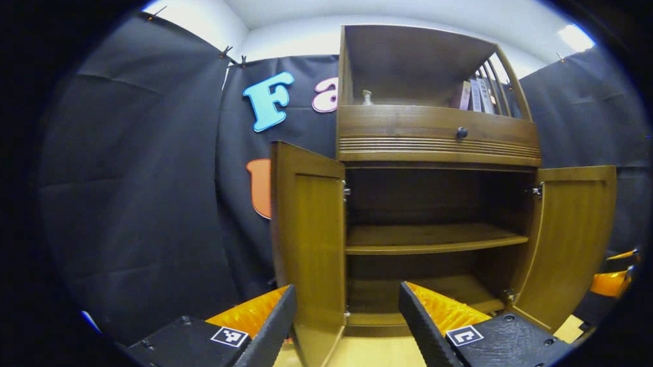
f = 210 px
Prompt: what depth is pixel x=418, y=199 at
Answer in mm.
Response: 693

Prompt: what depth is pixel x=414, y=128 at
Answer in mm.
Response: 399

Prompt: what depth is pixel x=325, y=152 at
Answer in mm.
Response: 858

